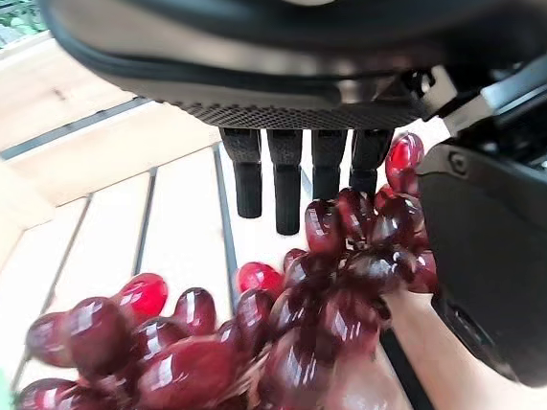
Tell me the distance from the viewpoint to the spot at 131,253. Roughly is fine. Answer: Looks like 0.22 metres.
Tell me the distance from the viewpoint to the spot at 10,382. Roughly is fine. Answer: Looks like 0.17 metres.
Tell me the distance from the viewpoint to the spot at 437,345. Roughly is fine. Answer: Looks like 0.11 metres.
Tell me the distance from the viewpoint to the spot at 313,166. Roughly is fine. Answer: Looks like 0.13 metres.
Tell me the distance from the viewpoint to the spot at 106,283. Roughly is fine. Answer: Looks like 0.21 metres.
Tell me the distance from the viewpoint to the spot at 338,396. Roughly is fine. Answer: Looks like 0.09 metres.
